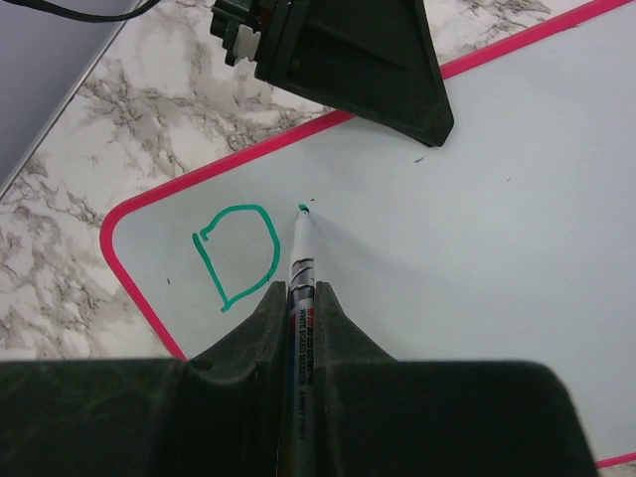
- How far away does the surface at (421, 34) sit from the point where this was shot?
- Looks like 14.6 cm.
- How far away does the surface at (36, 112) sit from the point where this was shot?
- Looks like 50.2 cm.
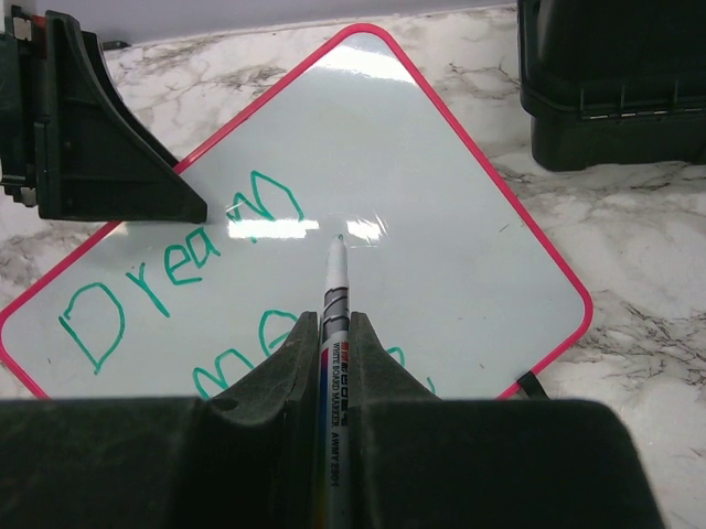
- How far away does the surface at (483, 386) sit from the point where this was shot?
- Looks like 31.8 cm.
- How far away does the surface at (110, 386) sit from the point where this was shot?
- Looks like 30.1 cm.
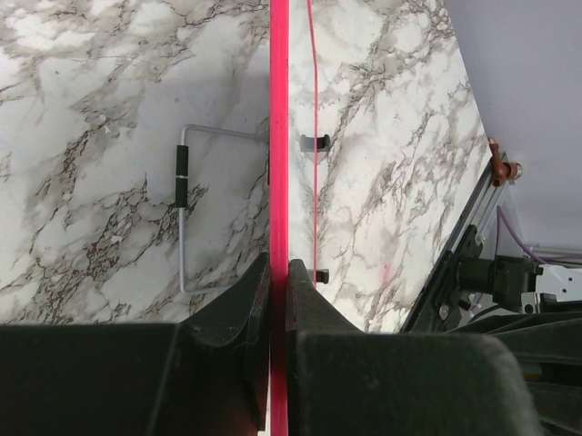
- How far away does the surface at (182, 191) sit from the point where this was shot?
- Looks like 31.6 cm.
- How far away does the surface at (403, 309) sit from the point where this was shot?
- Looks like 56.2 cm.
